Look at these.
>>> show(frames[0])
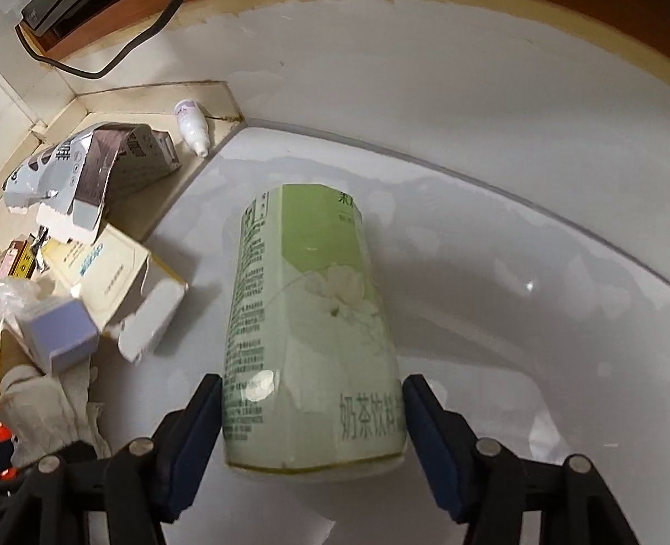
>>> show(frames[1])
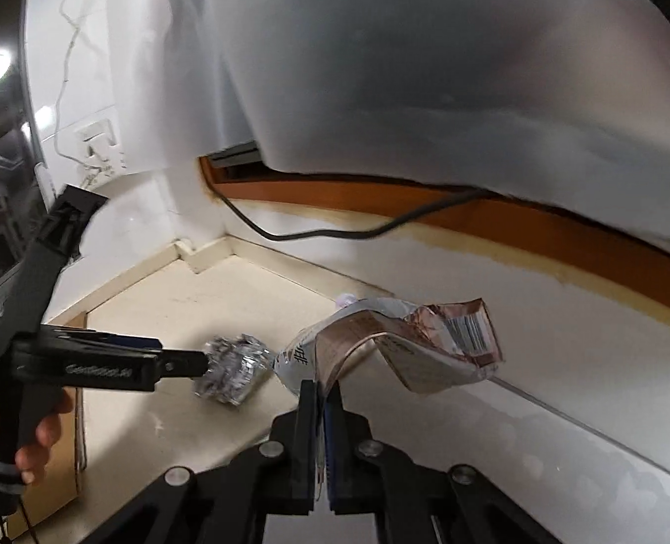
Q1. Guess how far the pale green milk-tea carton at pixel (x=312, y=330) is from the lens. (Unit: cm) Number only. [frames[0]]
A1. 9.9

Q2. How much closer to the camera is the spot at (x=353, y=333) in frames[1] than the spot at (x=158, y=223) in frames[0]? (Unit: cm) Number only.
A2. 11.2

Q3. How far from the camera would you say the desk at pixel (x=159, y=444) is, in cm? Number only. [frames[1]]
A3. 20.9

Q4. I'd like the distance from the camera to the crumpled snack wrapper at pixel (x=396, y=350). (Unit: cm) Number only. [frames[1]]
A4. 12.8

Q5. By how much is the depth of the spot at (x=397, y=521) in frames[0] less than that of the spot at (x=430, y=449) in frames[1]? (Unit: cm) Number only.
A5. 6.5

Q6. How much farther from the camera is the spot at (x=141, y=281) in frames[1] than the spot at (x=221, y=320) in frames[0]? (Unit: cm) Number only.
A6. 40.2

